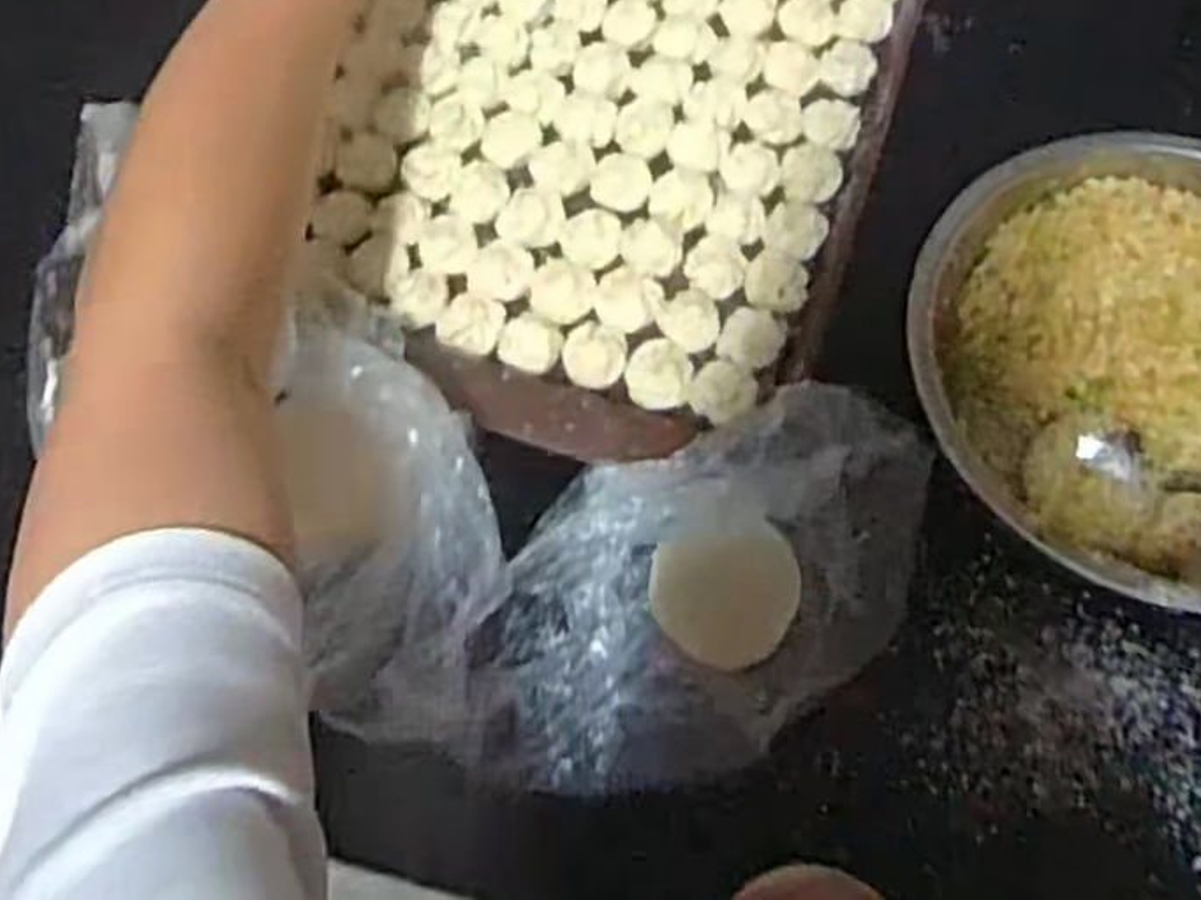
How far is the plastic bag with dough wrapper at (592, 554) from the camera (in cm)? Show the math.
Endpoints: (470, 696), (924, 515)
True size ≈ 18.6 cm
Size in the image = √((924 - 470)² + (696 - 515)²) = 489 px
Focal length ≈ 1130 px
Distance = focal length × true size / size in the image = 1130 × 18.6 / 489 = 43.0 cm
